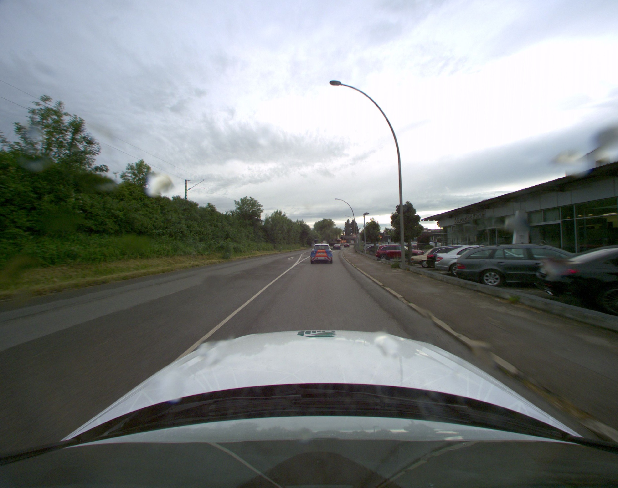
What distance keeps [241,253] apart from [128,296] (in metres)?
21.2

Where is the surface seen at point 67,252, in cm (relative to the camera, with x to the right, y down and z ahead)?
(-1046, 42, 983)

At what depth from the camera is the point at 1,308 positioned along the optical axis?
215 inches

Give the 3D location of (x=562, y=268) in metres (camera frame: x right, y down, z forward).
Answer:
(5.81, 0.59, 5.41)

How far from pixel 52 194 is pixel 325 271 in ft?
43.2

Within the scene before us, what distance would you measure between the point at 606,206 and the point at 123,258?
33359 millimetres

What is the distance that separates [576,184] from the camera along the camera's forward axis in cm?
1485

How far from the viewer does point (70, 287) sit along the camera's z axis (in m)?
7.90

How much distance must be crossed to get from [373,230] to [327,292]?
28.4 metres

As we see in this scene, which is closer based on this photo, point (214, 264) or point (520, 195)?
point (214, 264)

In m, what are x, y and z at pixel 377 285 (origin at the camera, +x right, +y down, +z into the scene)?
(2.31, 1.51, 8.31)

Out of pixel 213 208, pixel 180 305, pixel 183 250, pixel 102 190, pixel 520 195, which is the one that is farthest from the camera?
pixel 213 208

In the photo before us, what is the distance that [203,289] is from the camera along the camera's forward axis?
7682 mm

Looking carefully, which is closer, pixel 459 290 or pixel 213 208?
pixel 459 290

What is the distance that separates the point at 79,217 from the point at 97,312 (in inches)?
378

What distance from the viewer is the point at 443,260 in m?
11.2

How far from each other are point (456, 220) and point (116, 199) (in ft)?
111

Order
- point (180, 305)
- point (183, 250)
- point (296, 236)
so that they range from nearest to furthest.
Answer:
point (180, 305) → point (183, 250) → point (296, 236)

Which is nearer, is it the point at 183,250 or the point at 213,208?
the point at 183,250

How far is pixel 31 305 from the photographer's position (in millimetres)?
5826

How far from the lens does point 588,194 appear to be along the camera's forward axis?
14.2 meters

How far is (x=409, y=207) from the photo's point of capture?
1801 centimetres

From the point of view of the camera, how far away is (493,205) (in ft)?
73.9
